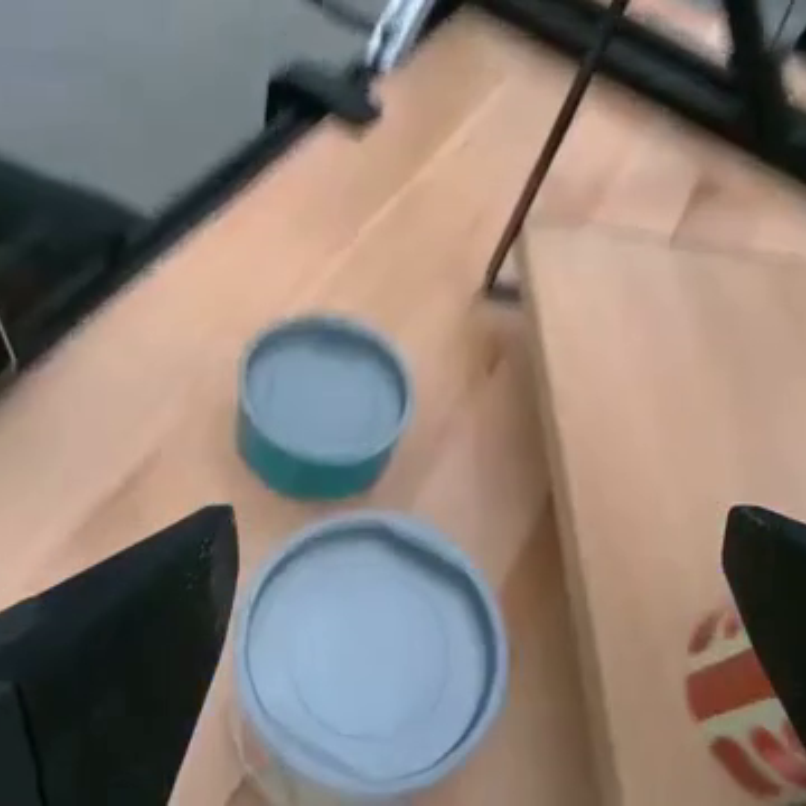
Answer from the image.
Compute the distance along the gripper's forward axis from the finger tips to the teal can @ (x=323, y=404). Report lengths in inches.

5.9

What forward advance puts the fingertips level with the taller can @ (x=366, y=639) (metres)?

0.045

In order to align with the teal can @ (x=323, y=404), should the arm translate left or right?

left

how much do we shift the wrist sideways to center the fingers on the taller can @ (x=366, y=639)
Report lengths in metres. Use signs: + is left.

0.024

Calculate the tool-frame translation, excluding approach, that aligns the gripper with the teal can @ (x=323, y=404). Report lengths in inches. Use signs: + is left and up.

(1.9, -1.4)

